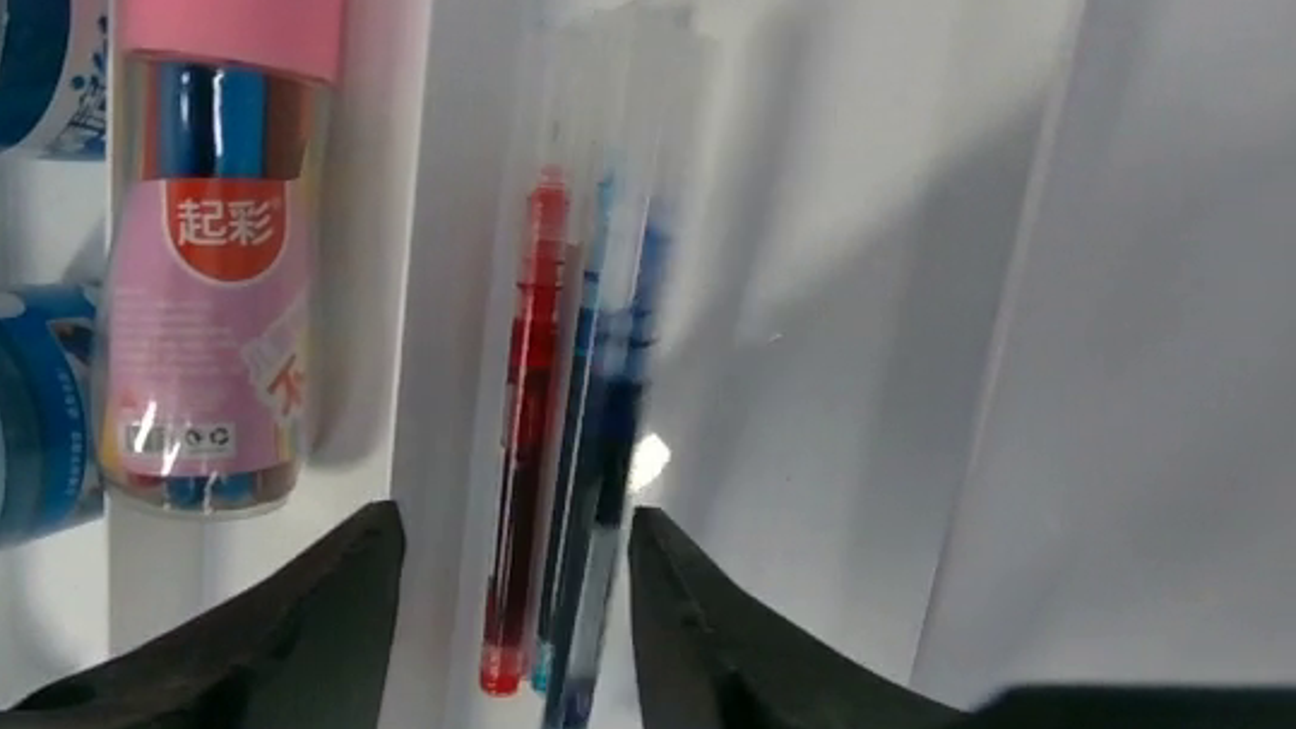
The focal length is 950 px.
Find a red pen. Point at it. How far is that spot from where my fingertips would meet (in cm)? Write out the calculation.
Where the fingertips would meet: pixel (510, 528), depth ≈ 14.9 cm
Red pen: pixel (534, 330), depth ≈ 18.9 cm
Forward = object depth − fingertip depth = 18.9 − 14.9 = 4.0 cm
Right of the fingertips ≈ 0.3 cm
Down from the fingertips ≈ -3.4 cm
Straight-line distance = √(forward² + right² + down²) = √(4.0² + 0.3² + (-3.4)²) = 5.3 cm
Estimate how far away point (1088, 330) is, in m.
0.157
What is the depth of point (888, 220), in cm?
16.7
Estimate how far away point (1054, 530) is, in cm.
16.5
